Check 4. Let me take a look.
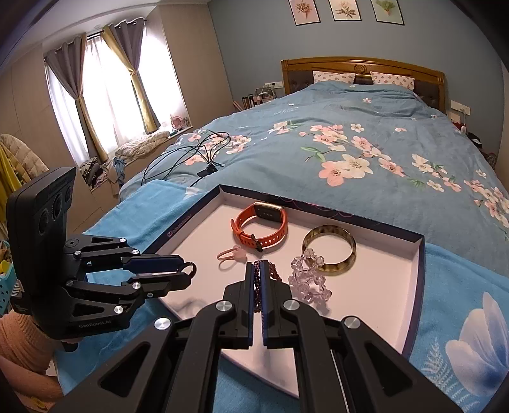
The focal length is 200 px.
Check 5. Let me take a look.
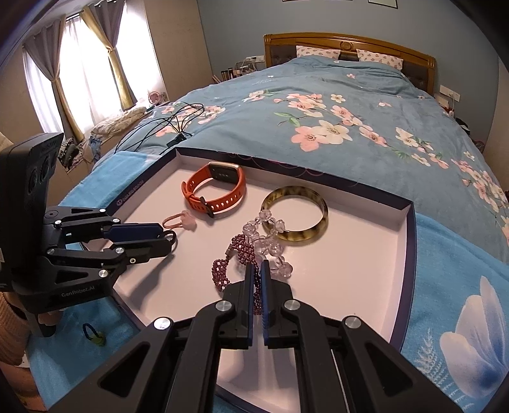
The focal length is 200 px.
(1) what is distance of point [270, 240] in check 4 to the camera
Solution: 0.221 meters
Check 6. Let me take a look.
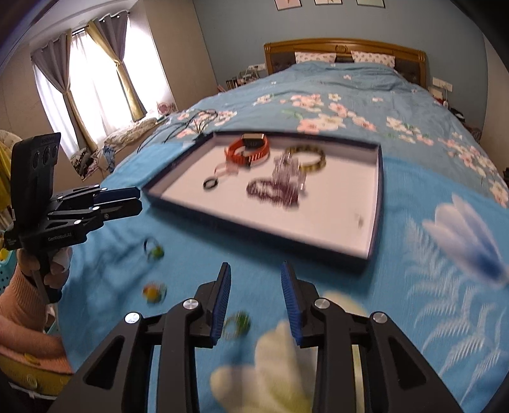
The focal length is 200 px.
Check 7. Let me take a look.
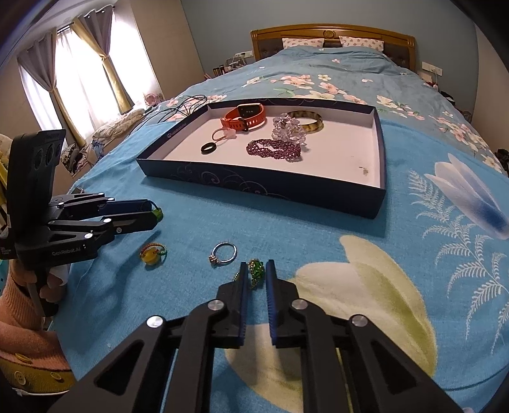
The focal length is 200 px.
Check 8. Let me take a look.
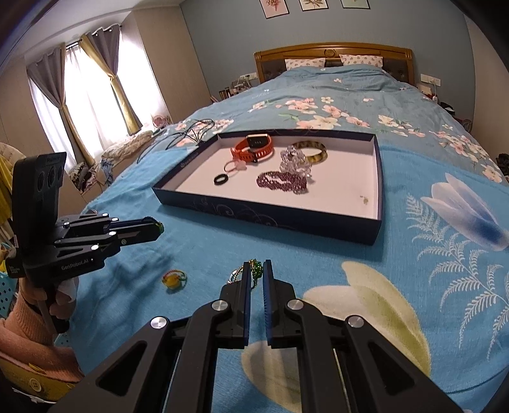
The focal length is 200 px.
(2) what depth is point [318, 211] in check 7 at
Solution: 0.152 meters
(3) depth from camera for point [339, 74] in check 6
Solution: 1.243 meters
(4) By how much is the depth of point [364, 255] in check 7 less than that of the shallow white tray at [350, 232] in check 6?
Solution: 0.052 meters
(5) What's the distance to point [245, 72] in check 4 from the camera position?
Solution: 2.215 meters
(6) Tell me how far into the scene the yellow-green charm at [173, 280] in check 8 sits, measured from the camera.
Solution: 0.162 meters
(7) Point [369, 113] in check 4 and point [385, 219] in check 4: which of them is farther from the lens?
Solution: point [369, 113] in check 4
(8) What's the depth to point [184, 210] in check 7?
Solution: 0.187 meters
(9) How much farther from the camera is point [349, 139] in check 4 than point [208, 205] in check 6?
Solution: 0.345 meters
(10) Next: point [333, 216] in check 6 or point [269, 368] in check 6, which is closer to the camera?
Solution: point [269, 368] in check 6
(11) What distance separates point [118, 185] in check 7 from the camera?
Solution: 0.267 meters
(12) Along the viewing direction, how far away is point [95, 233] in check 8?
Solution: 0.162 meters
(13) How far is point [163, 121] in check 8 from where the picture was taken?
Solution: 2.234 meters
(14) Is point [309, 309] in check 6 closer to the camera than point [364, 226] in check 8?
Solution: yes
